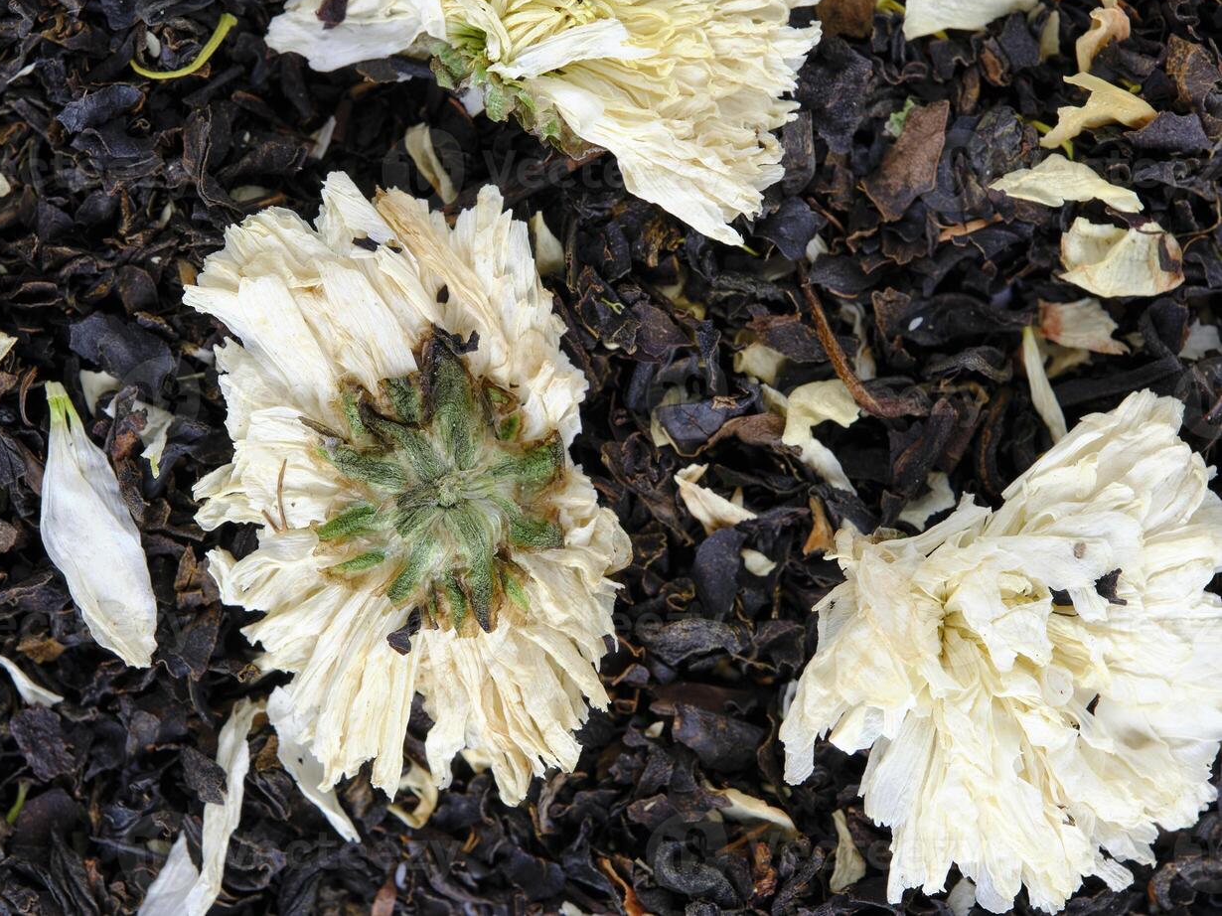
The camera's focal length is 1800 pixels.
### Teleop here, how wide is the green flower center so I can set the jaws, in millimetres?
Edge to edge, the green flower center spans 12 mm.

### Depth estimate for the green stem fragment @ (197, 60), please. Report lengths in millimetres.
Along the camera's viewing axis, the green stem fragment @ (197, 60) is 91 mm out.

